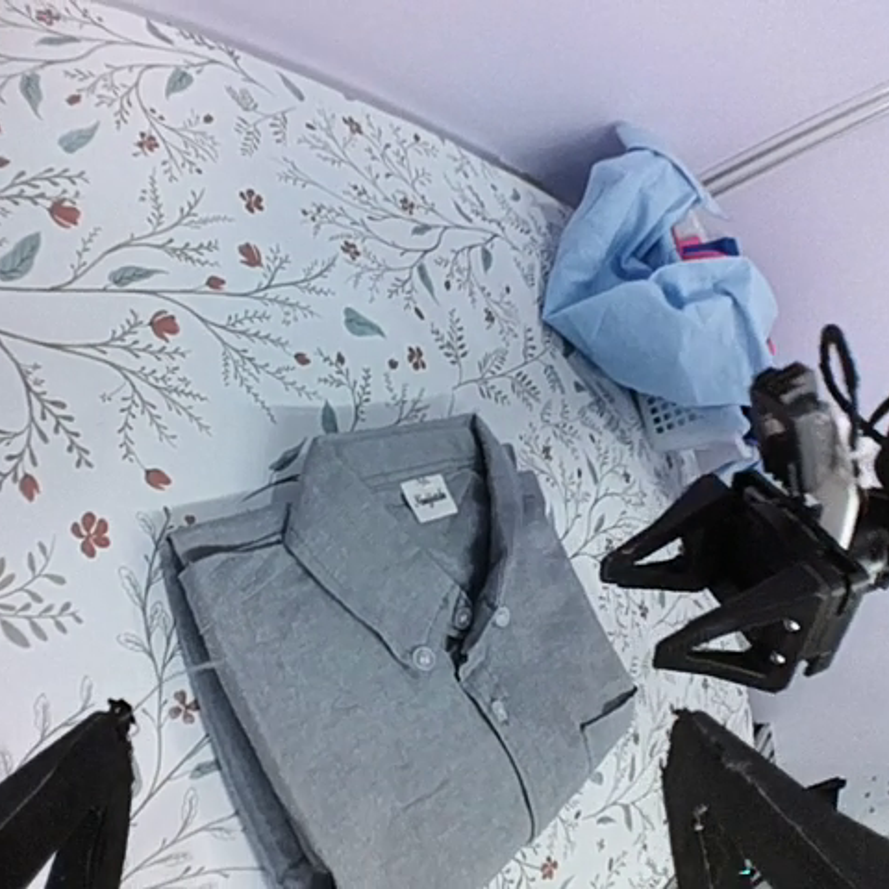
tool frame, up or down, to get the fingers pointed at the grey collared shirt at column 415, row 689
down
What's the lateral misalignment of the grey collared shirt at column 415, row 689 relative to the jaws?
right: 0.3 inches
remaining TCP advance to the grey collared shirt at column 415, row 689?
5.6 inches
